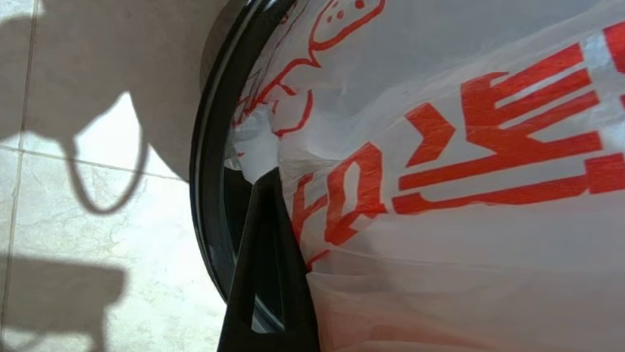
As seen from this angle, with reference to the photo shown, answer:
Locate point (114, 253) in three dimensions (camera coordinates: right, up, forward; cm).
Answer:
(-20.0, -7.8, 47.3)

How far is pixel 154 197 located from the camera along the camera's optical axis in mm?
469

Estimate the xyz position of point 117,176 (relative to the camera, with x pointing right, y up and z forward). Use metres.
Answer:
(-0.186, 0.000, 0.451)

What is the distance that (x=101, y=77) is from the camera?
0.419 metres

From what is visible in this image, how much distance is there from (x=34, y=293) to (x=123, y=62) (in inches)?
9.79

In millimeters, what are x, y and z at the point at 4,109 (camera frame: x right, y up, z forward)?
(-268, 58, 399)

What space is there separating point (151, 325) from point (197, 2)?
333 mm

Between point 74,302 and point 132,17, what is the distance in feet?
0.947

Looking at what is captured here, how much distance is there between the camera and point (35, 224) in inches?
17.25

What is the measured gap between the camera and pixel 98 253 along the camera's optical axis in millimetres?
468

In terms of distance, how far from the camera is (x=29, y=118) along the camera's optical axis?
0.409 metres

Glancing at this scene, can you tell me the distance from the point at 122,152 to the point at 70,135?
0.048 m

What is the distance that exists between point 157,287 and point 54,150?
17.5 centimetres

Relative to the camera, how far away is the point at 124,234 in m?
0.470

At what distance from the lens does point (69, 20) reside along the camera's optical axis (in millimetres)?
397

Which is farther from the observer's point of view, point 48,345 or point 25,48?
point 48,345

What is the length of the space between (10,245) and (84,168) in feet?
0.349

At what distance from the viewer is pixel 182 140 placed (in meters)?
0.461

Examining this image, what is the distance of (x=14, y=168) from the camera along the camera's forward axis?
0.417 metres

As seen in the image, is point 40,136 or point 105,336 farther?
point 105,336
